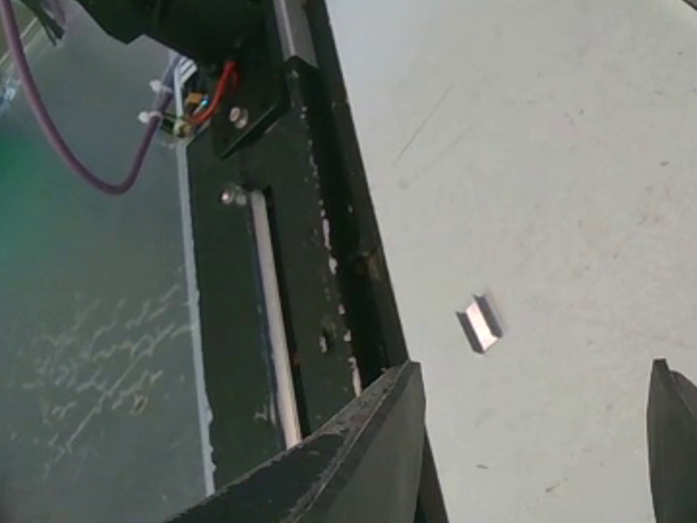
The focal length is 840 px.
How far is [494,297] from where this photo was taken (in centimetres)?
39.1

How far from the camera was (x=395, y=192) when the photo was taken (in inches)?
18.45

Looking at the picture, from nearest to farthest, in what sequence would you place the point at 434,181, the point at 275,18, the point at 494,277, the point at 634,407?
the point at 634,407
the point at 494,277
the point at 434,181
the point at 275,18

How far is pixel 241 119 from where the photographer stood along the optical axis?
0.599 meters

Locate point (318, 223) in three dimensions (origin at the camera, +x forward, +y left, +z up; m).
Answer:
(0.508, 0.015, 0.022)

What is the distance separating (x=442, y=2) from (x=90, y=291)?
364mm

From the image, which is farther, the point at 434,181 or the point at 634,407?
the point at 434,181

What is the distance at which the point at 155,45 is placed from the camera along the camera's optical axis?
754 millimetres

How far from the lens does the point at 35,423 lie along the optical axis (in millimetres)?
689

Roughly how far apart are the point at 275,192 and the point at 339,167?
49 mm

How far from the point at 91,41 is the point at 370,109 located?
44.1 cm

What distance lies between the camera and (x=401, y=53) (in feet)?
1.652

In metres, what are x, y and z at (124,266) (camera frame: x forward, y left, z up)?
(0.665, 0.158, -0.005)

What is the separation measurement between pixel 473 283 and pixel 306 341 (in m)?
0.119

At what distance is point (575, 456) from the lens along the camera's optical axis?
33.1 centimetres

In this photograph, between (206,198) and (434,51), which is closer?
(434,51)

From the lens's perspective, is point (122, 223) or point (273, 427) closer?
point (273, 427)

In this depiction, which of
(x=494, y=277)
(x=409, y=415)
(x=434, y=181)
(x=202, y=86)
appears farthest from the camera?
(x=202, y=86)

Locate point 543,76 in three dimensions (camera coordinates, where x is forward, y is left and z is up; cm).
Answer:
(41.2, -9.7, 9.3)

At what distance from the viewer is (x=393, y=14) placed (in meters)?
0.523

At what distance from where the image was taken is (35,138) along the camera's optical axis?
879 millimetres

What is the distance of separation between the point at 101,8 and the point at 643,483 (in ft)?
1.449
